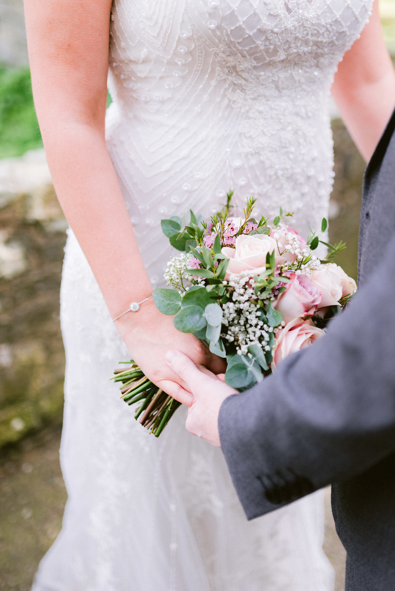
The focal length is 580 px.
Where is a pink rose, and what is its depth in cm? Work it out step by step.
Position in the image: (249, 253)
Edges: (227, 266), (274, 240)
Apparent size = sqrt((274 - 227)**2 + (266 - 240)**2) = 54 px
Physical size ~ 6.2 cm
Distance from the camera = focal length * physical size / apparent size = 580 * 6.2 / 54 = 66.6 cm
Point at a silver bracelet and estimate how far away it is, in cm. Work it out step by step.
Position in the image: (133, 307)
Edges: (112, 321), (151, 295)
Apparent size = sqrt((151 - 112)**2 + (321 - 295)**2) = 47 px
Physical size ~ 6.3 cm
Distance from the camera = focal length * physical size / apparent size = 580 * 6.3 / 47 = 77.7 cm
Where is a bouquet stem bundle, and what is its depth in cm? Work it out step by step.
Position in the image: (149, 397)
Edges: (120, 361), (166, 424)
Apparent size = sqrt((166 - 120)**2 + (424 - 361)**2) = 78 px
Physical size ~ 10.8 cm
Distance from the camera = focal length * physical size / apparent size = 580 * 10.8 / 78 = 80.3 cm
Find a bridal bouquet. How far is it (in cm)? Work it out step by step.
Position in the image: (241, 299)
Edges: (122, 396), (326, 228)
Apparent size = sqrt((326 - 122)**2 + (396 - 228)**2) = 264 px
Physical size ~ 31.5 cm
Distance from the camera = focal length * physical size / apparent size = 580 * 31.5 / 264 = 69.2 cm
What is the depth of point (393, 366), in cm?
50.6
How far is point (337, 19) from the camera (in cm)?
80.1
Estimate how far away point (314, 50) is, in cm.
82.5
